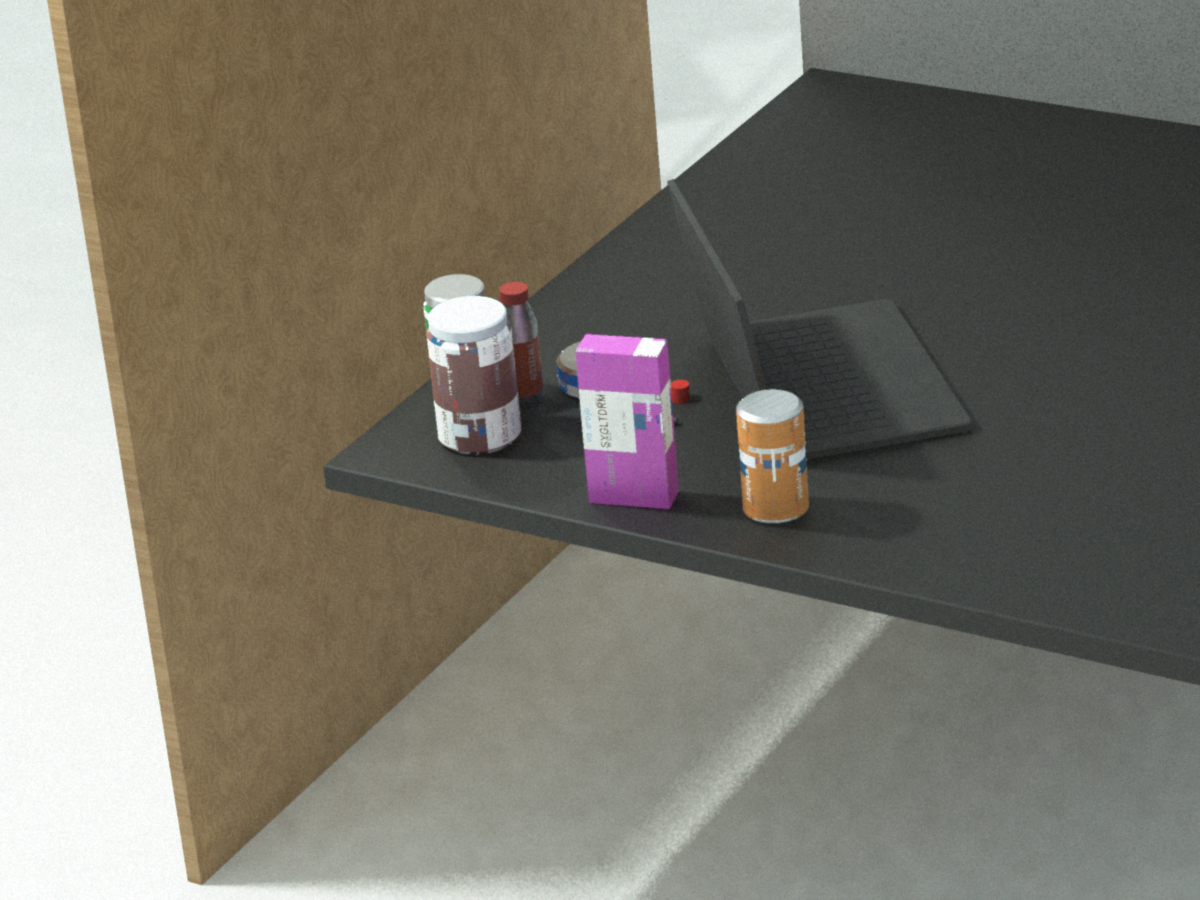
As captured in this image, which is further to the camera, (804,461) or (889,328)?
(889,328)

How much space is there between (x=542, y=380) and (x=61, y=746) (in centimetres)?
95.7

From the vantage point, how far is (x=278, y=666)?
434.9cm

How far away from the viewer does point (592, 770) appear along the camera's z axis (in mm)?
4438

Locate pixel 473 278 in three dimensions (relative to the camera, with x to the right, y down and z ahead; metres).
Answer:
(-0.134, -0.181, 3.938)

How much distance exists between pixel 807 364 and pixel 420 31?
2.305 feet

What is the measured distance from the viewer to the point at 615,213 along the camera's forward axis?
485.7 centimetres

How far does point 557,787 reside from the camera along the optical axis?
4412 millimetres

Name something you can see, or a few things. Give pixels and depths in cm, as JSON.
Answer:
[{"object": "cap", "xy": [680, 391], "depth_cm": 394.5}, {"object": "laptop", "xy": [826, 360], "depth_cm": 398.5}]

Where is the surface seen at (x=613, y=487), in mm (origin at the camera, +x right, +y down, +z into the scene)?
(14, 38, 3762)

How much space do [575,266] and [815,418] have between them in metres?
0.50

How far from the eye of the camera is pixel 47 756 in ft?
14.96

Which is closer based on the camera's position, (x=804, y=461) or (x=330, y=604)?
(x=804, y=461)

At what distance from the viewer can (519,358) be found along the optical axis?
3.94 metres

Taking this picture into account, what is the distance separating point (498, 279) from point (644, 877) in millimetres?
818

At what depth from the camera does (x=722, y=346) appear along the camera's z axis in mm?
3977

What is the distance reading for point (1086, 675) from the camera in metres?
4.54

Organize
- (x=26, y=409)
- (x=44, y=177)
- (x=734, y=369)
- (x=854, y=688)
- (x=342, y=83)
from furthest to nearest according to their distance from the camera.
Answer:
1. (x=44, y=177)
2. (x=26, y=409)
3. (x=854, y=688)
4. (x=342, y=83)
5. (x=734, y=369)
